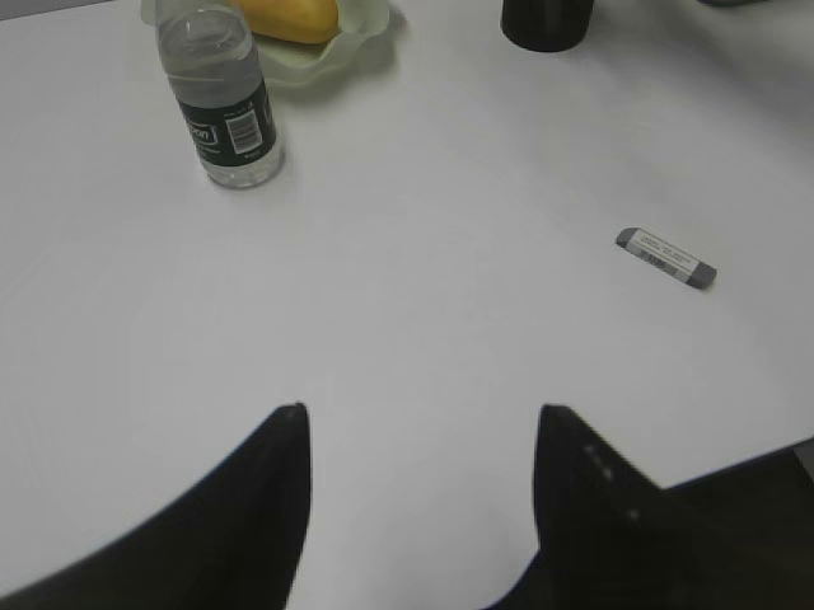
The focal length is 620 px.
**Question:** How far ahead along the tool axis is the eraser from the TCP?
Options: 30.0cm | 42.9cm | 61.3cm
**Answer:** 30.0cm

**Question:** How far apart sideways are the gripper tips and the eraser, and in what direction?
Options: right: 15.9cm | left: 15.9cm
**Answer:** right: 15.9cm

